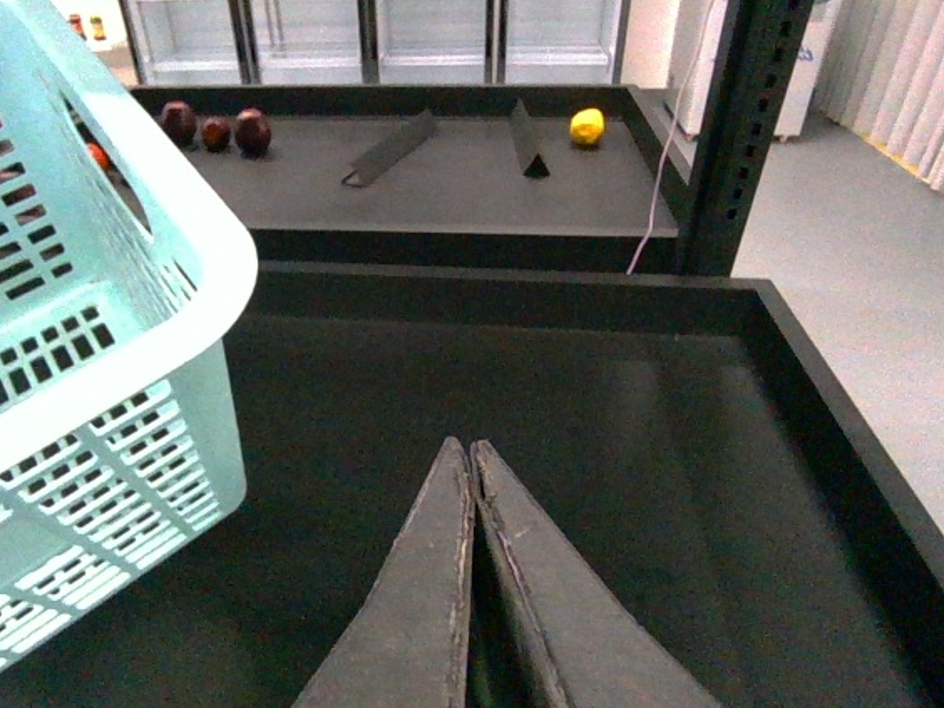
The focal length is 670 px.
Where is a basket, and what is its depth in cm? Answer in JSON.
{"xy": [44, 323], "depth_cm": 42.6}
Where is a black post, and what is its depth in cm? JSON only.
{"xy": [755, 72], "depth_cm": 68.7}
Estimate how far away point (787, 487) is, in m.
0.61
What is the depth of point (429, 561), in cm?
7.2
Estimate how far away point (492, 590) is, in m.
0.08
